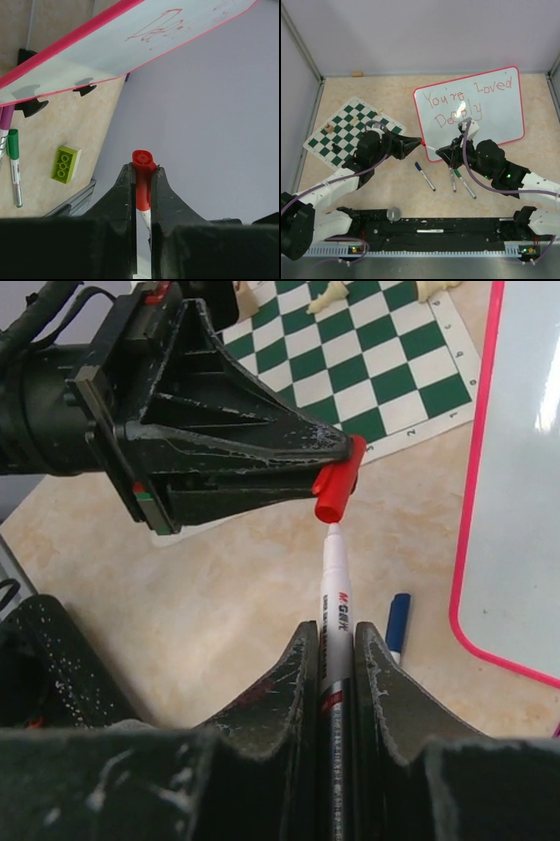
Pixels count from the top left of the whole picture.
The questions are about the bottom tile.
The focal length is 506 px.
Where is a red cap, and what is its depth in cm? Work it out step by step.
Position in the image: (337, 477)
Endpoints: (321, 470), (354, 485)
Size in pixels = √((354 − 321)² + (485 − 470)²) = 36 px
True size ≈ 1.4 cm
Distance from the camera = focal length × true size ÷ size in pixels = 506 × 1.4 ÷ 36 = 19.7 cm
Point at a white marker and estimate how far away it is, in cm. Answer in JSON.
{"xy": [336, 587], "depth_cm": 14.7}
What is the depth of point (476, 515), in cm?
27.2
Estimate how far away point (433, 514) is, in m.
0.381
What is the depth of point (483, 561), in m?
0.280
